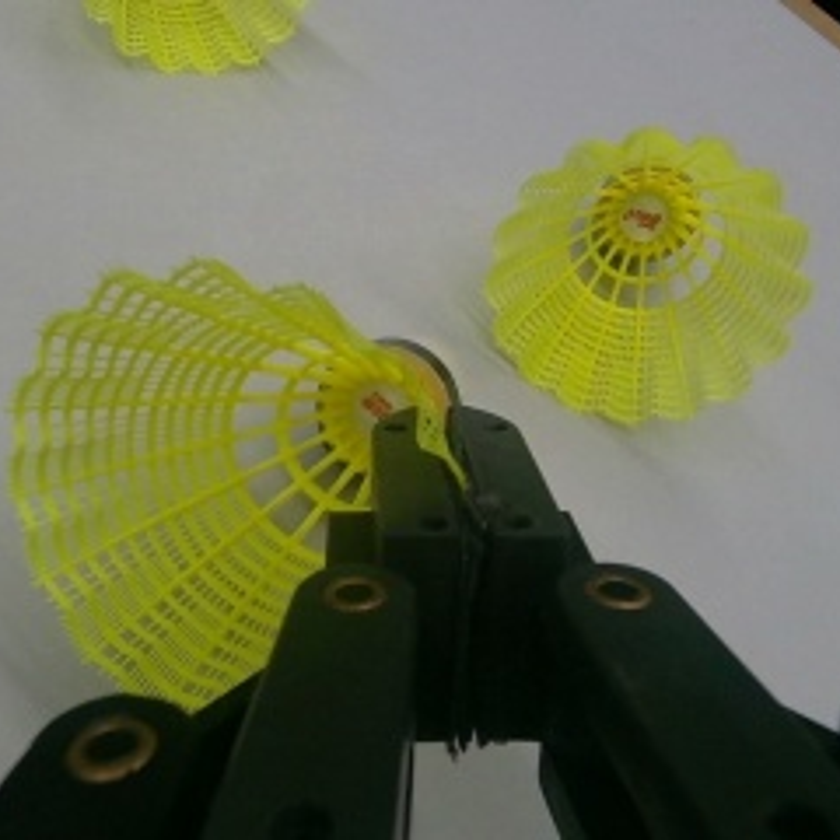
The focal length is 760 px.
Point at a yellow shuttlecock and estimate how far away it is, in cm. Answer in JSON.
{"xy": [649, 288], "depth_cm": 19.9}
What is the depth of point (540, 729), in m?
0.077
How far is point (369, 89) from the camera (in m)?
0.224
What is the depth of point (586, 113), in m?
0.254
